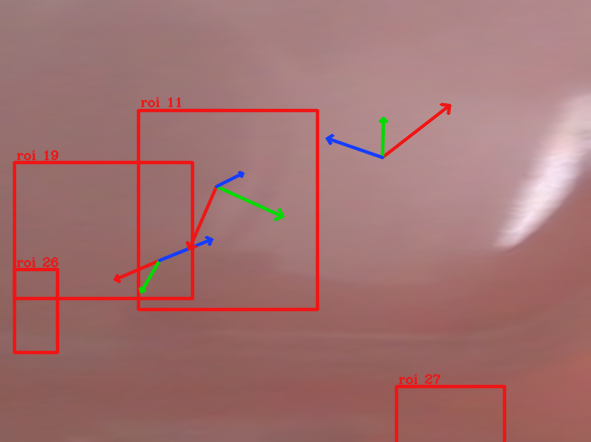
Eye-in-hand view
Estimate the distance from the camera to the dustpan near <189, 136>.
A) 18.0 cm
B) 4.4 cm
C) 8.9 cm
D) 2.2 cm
C
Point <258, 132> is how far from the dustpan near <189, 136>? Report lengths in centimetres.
0.8 cm
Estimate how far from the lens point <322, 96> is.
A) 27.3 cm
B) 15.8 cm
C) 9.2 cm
C
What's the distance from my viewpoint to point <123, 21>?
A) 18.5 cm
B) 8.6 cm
B
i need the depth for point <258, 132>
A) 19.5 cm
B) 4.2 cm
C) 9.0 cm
C
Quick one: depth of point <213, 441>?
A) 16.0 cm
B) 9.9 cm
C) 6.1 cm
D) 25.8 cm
C
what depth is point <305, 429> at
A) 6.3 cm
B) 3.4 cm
A
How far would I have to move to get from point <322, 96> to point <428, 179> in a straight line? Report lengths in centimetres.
1.7 cm
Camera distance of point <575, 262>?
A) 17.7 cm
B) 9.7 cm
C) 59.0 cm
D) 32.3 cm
B
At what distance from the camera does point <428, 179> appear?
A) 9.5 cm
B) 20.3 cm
A
